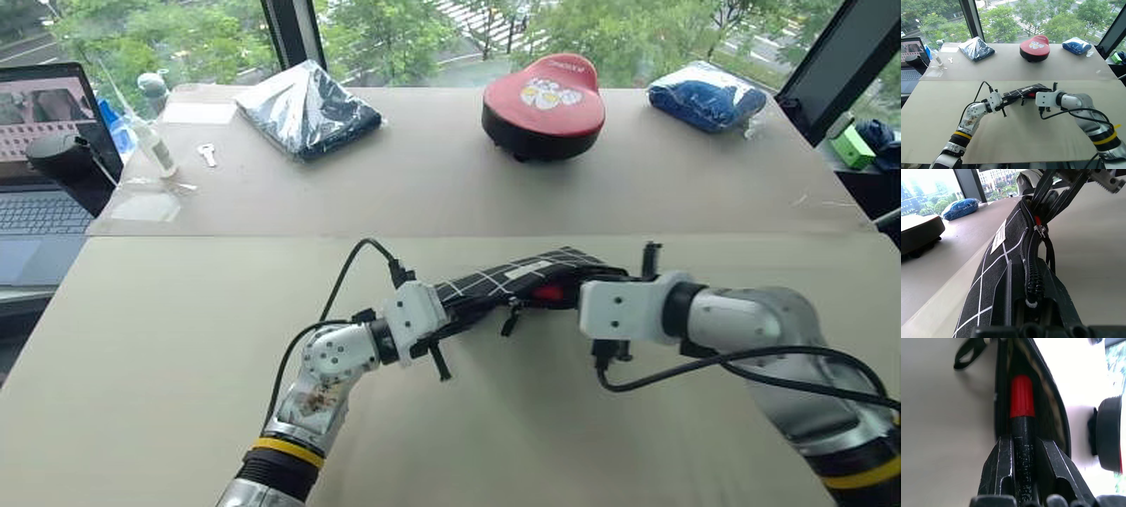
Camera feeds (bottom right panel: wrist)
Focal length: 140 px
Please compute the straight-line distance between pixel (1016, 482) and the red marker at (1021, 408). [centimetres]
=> 5.0 centimetres
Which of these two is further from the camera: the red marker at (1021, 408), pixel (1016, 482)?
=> The red marker at (1021, 408)
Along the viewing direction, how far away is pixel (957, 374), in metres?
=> 0.136 metres
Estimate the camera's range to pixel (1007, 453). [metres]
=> 0.068 metres
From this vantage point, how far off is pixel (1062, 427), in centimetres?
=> 11.3 centimetres
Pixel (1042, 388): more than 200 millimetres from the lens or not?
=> No
